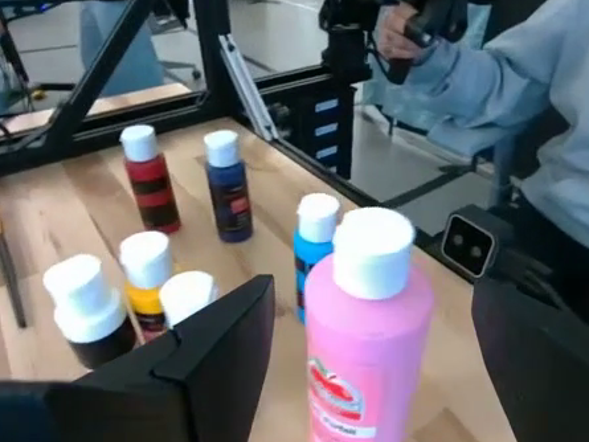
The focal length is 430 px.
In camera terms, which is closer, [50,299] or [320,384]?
[320,384]

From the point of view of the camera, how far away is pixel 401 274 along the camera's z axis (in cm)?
14.7

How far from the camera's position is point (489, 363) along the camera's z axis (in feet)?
0.30

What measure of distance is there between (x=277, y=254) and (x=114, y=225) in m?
0.17

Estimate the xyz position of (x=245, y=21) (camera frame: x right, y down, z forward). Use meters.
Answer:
(-0.451, -1.876, 4.126)

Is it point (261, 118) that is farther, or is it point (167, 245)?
point (261, 118)

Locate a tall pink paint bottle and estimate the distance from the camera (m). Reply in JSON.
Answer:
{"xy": [363, 346], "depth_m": 0.148}

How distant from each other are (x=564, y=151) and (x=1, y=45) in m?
3.44

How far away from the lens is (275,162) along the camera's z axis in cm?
53.1

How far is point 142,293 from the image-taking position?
0.25m

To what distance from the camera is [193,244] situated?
40.6cm

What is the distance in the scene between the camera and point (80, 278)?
231 mm

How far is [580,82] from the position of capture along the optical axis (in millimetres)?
544

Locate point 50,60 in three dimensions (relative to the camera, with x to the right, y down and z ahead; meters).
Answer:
(-1.936, -1.286, 3.647)

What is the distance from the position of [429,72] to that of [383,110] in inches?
67.21

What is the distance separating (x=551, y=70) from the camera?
1.981 feet

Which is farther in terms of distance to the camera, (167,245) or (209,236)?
(209,236)

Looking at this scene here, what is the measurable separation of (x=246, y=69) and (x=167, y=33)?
3.12 m
